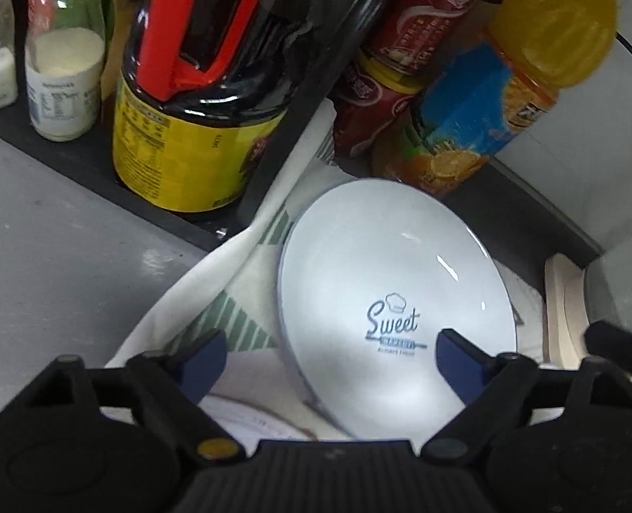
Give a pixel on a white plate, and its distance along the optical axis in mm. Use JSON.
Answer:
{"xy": [380, 290], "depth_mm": 297}

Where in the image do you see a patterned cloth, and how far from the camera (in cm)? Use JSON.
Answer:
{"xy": [212, 290], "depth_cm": 21.4}

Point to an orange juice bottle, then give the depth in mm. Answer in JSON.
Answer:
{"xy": [512, 85], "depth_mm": 224}

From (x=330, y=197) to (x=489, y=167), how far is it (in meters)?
0.214

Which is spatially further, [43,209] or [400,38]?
[400,38]

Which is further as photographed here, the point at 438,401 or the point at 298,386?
the point at 438,401

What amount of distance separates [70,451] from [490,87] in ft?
0.946

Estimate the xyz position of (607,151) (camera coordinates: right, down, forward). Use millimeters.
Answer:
(317, -112, 329)

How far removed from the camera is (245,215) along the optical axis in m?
0.212

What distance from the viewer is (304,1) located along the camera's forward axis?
14.1 cm

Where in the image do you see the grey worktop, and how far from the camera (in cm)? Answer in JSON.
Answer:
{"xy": [22, 227], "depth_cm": 20.3}

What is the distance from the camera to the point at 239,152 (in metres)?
0.197

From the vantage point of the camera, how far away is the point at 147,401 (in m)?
0.077

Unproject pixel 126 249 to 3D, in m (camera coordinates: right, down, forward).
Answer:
(-0.122, -0.003, 0.232)

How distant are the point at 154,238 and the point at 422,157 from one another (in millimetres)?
213

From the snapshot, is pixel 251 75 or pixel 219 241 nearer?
pixel 251 75

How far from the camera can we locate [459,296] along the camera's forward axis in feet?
1.013

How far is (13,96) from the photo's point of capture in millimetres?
212

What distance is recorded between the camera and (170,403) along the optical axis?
0.249 feet

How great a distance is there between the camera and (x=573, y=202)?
1.319ft

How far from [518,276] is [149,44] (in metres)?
0.391

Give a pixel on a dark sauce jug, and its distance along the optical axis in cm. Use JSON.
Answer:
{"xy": [196, 122], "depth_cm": 16.9}
